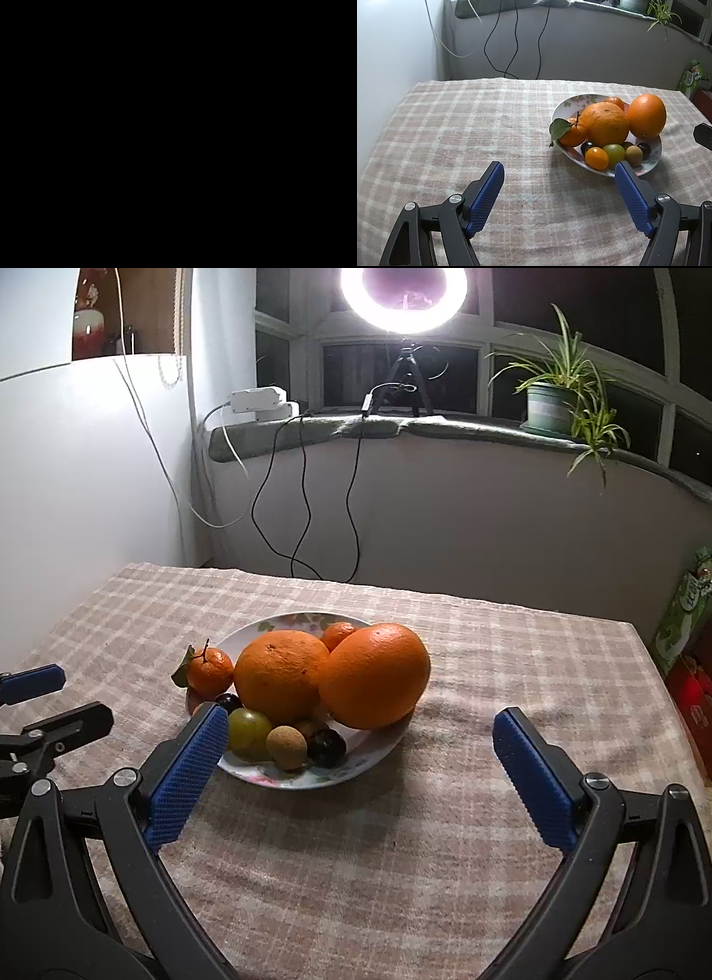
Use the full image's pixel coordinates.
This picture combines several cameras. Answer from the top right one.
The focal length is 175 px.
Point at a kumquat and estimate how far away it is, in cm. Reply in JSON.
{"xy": [597, 158], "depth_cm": 19.1}
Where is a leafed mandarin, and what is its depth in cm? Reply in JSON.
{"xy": [572, 134], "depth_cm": 20.8}
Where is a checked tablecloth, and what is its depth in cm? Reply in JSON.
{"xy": [472, 133], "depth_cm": 25.5}
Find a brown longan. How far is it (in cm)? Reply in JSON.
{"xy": [634, 154], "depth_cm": 20.7}
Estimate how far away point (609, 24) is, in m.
0.601
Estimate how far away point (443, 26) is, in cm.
48.1
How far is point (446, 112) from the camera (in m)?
0.280
